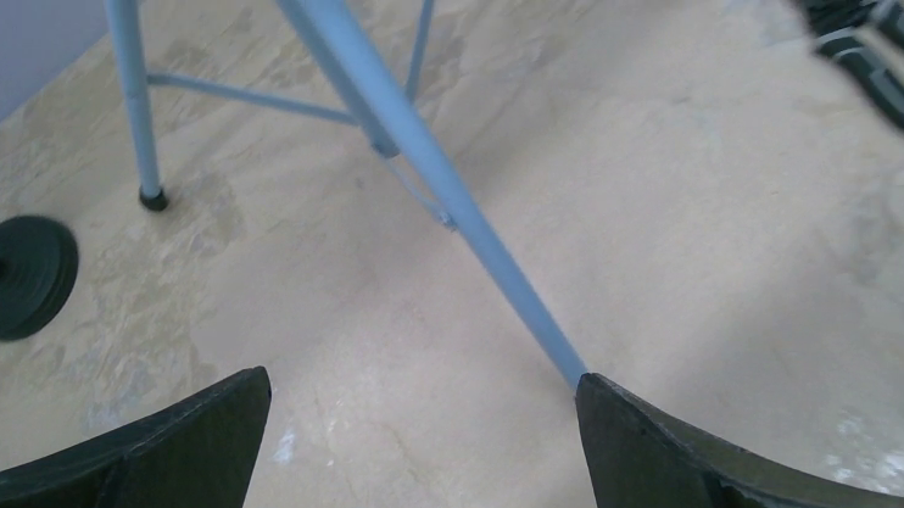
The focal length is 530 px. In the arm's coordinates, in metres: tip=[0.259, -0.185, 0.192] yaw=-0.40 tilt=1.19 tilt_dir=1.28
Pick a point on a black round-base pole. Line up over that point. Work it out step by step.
Black round-base pole: pixel (12, 299)
Going straight down, the gripper lands at: (513, 433)
Gap right in the picture ≈ -0.397 m
Gap up in the picture ≈ 0.108 m
Picture right, in the arm's axes = (cos(yaw), sin(yaw)) = (cos(-0.40), sin(-0.40)) = (0.921, -0.389)
Picture up, in the arm's axes = (-sin(yaw), cos(yaw)) = (0.389, 0.921)
Move = gap right × picture right + gap up × picture up = -0.397 × (0.921, -0.389) + 0.108 × (0.389, 0.921) = (-0.324, 0.254) m
Goal = tip + move = (0.259, -0.185) + (-0.324, 0.254) = (-0.065, 0.069) m
Length of the move = √((-0.324)² + 0.254²) = 0.412 m
Lined up to begin with (within 0.02 m)? 0.412 ≥ 0.02, so no
